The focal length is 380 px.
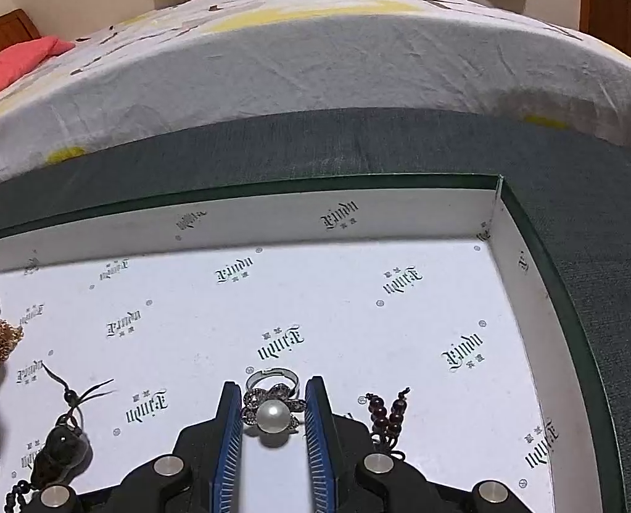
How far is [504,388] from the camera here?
12.0 centimetres

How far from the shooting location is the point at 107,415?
0.124m

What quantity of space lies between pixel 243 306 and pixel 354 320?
0.048m

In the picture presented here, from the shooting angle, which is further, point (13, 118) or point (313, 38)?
point (13, 118)

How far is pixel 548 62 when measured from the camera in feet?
0.987

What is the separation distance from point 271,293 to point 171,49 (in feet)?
1.090

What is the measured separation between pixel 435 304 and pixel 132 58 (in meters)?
0.413

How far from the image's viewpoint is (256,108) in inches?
14.29

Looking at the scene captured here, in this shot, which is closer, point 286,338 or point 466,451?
point 466,451

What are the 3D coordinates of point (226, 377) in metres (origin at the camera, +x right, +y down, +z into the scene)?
(-0.033, 0.045, 0.135)

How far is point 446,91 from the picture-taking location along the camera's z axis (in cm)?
33.6

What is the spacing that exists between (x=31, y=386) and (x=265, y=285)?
125 mm

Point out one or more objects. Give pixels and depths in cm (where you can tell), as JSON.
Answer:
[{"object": "box floor", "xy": [391, 318], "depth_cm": 14.8}, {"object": "pearl ring", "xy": [272, 412]}, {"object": "cord", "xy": [62, 450]}]

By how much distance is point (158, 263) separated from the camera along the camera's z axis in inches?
7.27

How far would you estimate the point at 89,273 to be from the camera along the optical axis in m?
0.186

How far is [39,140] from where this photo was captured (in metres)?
0.393

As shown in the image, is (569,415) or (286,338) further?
(286,338)

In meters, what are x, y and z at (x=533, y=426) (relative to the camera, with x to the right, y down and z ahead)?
(0.079, 0.056, 0.108)
